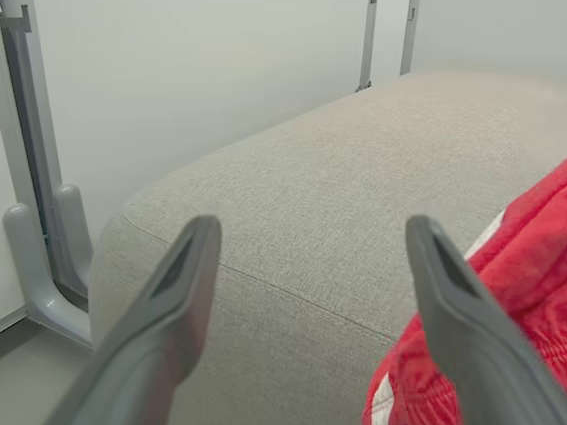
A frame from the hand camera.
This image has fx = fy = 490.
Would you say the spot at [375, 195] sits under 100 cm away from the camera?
Yes.
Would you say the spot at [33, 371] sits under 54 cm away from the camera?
No.
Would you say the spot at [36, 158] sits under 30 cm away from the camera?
No.
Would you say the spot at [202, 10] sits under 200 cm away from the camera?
Yes.
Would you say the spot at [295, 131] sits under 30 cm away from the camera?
No.
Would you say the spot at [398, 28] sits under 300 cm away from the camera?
Yes.
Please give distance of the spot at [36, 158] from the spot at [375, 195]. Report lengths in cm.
51.8 cm.
